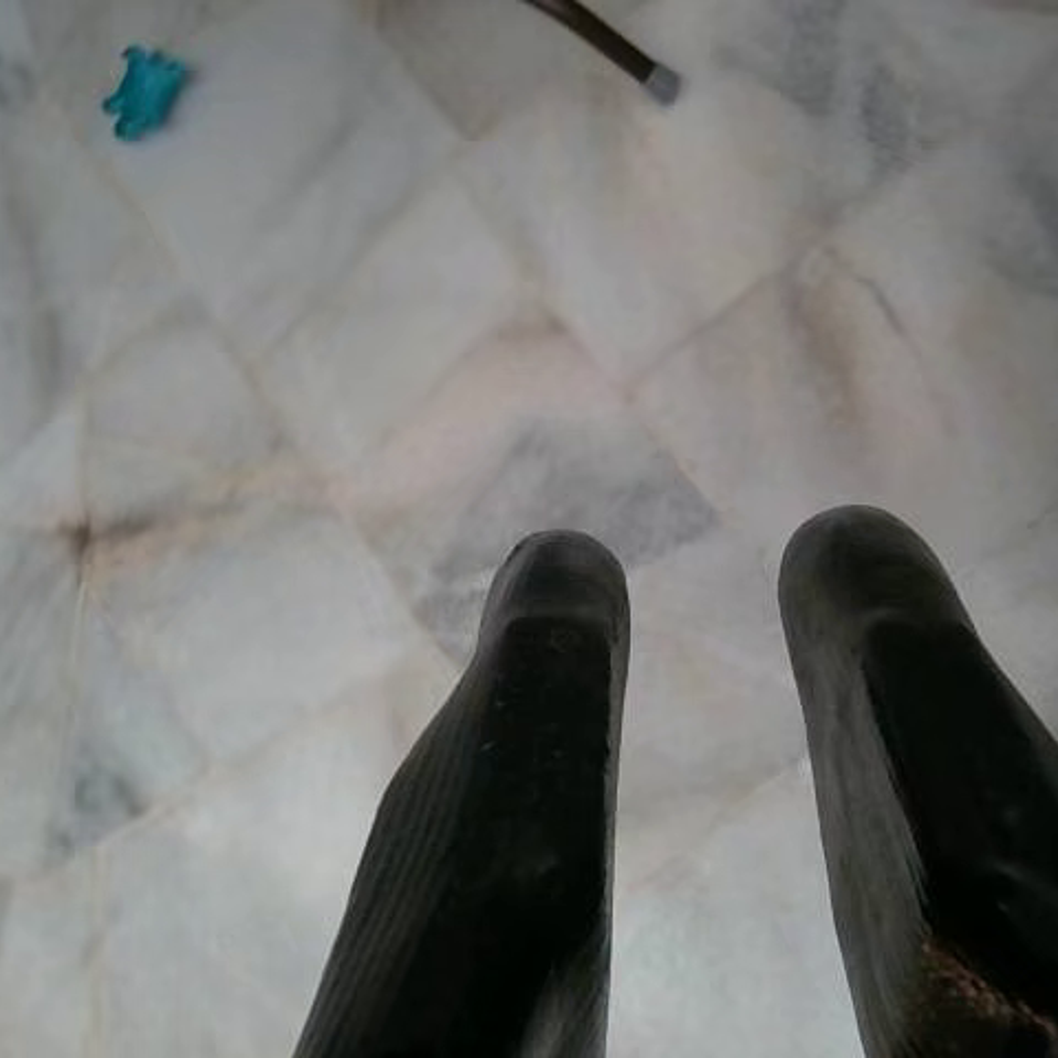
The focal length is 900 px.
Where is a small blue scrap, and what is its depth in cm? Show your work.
Pixel: (142, 104)
Edges: (121, 137), (161, 51)
Apparent size = √((161 - 121)² + (137 - 51)²) = 95 px
Actual size ≈ 9.2 cm
Distance from the camera = focal length · actual size / apparent size = 900 · 9.2 / 95 = 87.2 cm
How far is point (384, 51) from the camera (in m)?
0.844
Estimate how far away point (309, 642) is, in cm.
77.0
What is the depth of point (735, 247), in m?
0.725
